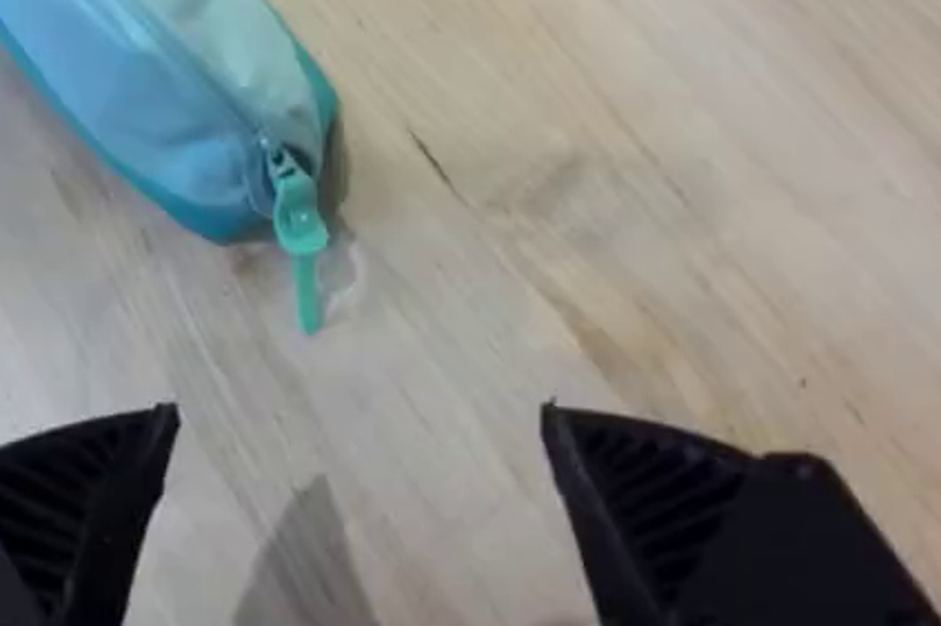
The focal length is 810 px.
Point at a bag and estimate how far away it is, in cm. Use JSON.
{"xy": [158, 52], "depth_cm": 25.0}
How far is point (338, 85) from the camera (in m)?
0.335
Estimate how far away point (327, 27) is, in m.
0.343
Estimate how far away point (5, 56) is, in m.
0.379
